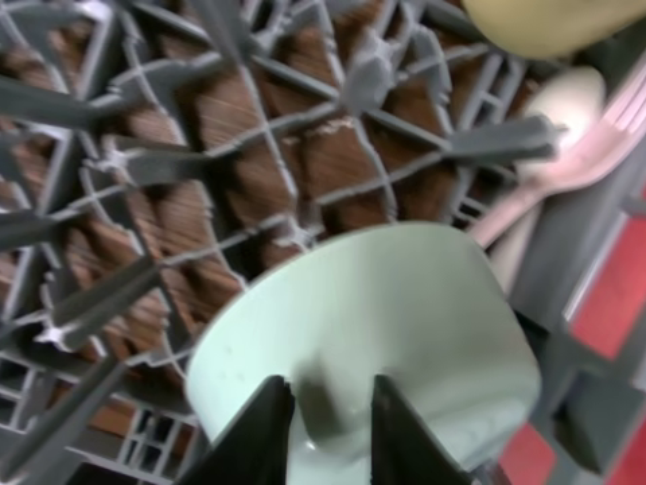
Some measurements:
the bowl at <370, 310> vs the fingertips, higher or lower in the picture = Higher.
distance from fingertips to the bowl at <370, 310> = 0.023 m.
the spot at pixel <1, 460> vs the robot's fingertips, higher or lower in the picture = Lower.
